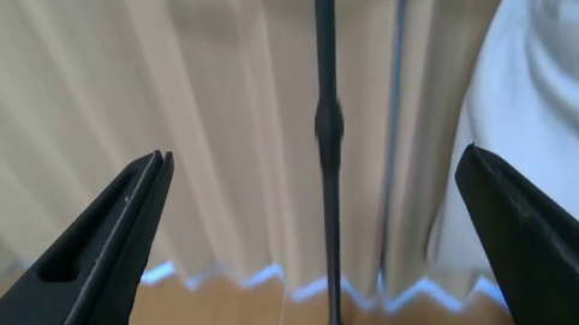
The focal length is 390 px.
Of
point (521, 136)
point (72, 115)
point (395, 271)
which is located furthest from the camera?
point (395, 271)

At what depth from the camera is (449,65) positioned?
2.162 ft

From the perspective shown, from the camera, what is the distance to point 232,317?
1109mm

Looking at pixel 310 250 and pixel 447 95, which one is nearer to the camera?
pixel 447 95

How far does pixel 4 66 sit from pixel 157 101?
0.29 m

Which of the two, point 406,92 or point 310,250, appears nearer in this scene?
point 406,92

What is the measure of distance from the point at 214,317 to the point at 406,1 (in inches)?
37.63

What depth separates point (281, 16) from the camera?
1.953 feet

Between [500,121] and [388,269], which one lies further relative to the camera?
[388,269]

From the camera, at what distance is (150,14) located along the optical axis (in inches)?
24.00

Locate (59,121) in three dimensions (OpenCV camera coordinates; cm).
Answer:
(-47.3, -8.4, 79.6)

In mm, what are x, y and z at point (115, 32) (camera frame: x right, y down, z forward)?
(-285, -213, 643)

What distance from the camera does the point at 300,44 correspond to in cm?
63.0

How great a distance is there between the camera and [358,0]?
557 millimetres

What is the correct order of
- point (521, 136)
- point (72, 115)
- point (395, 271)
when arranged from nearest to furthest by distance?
1. point (521, 136)
2. point (72, 115)
3. point (395, 271)

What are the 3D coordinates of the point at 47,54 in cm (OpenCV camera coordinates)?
(-42.7, -19.0, 68.5)

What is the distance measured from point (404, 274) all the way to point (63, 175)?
91.5 cm

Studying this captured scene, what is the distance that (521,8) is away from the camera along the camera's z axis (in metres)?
0.51

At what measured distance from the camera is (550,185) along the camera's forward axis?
0.54 meters

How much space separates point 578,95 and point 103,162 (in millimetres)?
865

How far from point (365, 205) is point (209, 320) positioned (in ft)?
1.95

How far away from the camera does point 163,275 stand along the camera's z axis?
1.23m

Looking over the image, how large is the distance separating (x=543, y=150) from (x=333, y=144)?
0.31 meters
